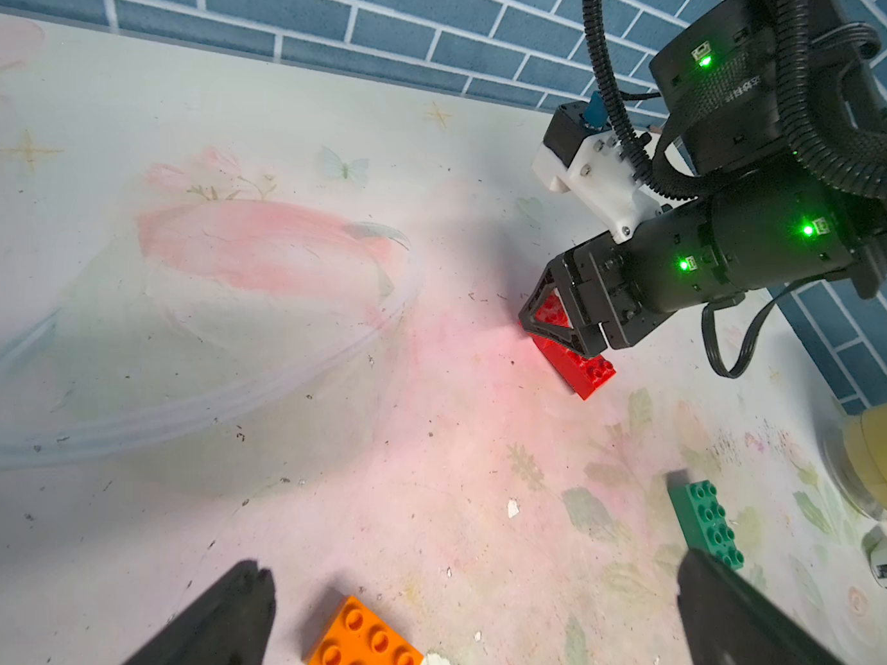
**What horizontal-and-vertical displacement aligns the gripper with the orange lego at (366,642)? A rough figure will do.**
left by 5 centimetres; down by 14 centimetres

**What's the depth of the orange lego at (366,642) in this frame? A rough figure will do.**
around 21 centimetres

